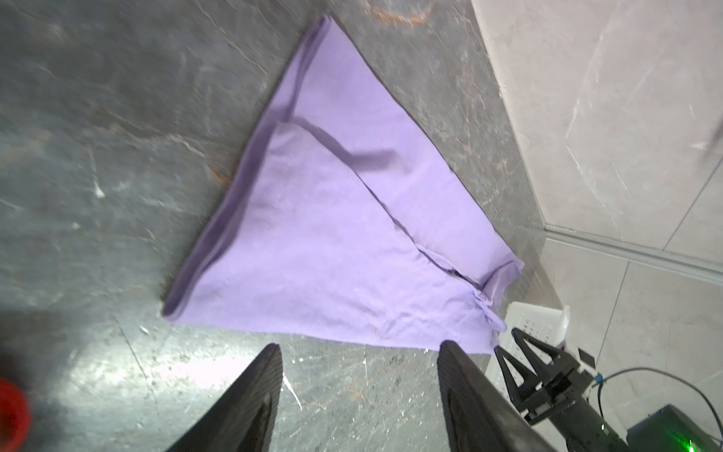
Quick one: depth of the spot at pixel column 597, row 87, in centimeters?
~32.1cm

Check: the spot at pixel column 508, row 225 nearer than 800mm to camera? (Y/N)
Y

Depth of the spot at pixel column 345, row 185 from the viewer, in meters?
~0.188m

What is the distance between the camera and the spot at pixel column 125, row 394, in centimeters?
~13.8cm

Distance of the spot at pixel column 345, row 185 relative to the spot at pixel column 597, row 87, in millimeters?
~363mm

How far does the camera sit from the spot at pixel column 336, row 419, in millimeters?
~266mm

